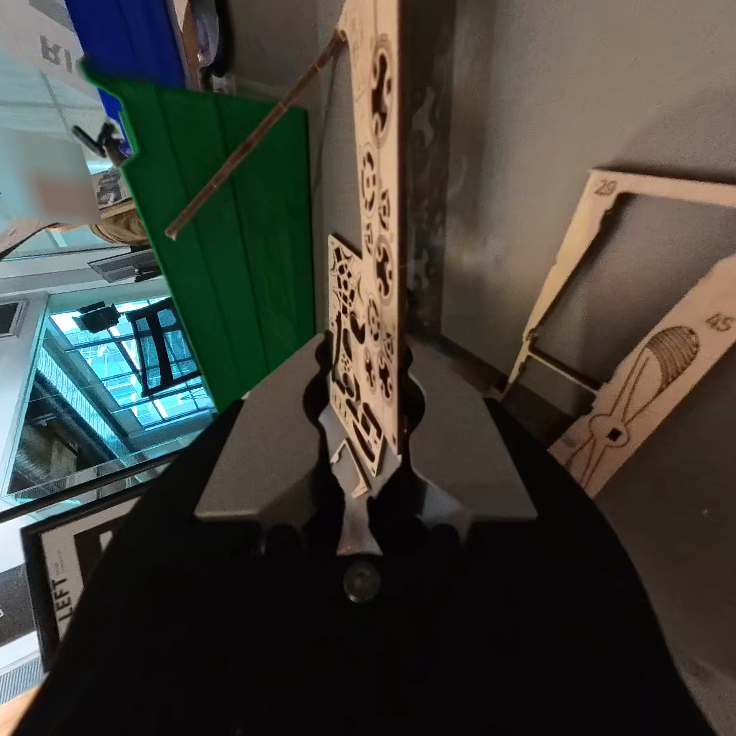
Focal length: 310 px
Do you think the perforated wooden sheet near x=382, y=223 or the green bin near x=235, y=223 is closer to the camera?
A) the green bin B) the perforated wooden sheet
B
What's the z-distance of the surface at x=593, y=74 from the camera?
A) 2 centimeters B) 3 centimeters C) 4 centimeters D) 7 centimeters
D
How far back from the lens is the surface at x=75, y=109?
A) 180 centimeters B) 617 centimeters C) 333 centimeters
C
